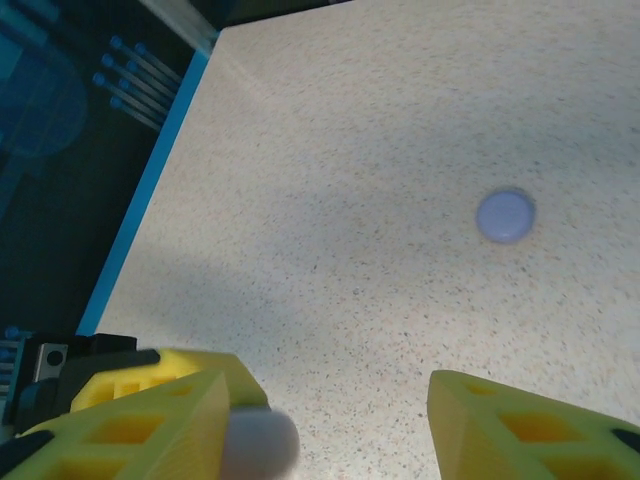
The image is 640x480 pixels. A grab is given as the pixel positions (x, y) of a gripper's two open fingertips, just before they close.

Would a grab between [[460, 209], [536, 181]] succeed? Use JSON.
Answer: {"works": false, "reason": "slips"}

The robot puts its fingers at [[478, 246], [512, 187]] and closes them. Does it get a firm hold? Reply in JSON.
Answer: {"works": true}

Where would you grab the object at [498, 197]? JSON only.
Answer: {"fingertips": [[467, 232], [546, 206]]}

